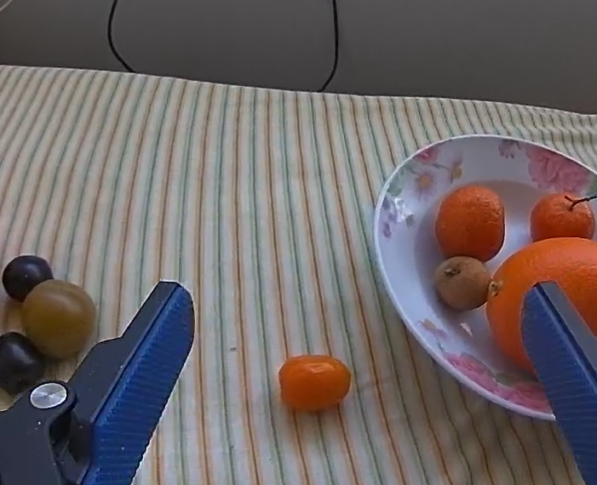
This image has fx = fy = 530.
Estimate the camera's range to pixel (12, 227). Approximately 24.5 centimeters
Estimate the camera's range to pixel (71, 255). Approximately 24.2 centimeters
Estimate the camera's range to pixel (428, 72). Approximately 55.7 centimeters
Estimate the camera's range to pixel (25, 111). Approximately 29.6 centimeters
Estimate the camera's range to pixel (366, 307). Approximately 24.8 centimeters
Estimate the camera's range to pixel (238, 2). Approximately 47.7 centimeters
